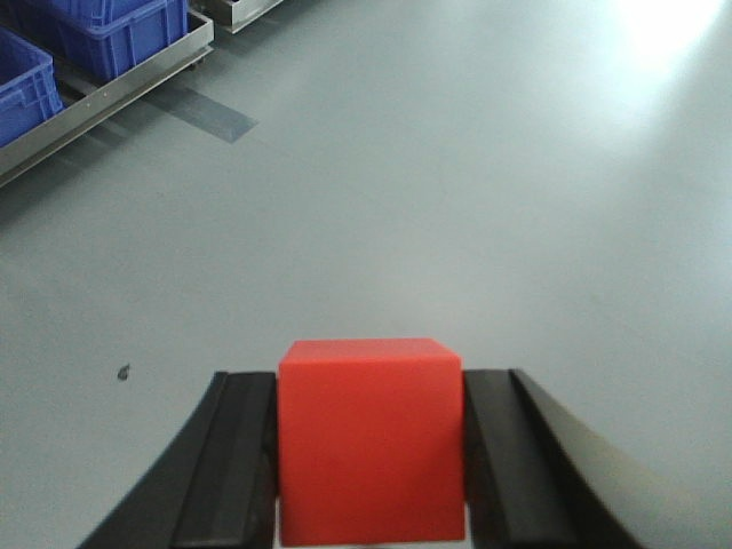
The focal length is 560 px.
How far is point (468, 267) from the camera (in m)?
1.418
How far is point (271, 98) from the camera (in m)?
1.837
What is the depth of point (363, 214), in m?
1.521
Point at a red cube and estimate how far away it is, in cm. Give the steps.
Location: (372, 406)
Edge pixels: (280, 443), (461, 440)
Size in pixels = sqrt((461 - 280)**2 + (443 - 440)**2) = 181 px
True size ~ 3.4 cm
Distance from the camera = focal length * true size / size in pixels = 560 * 3.4 / 181 = 10.5 cm
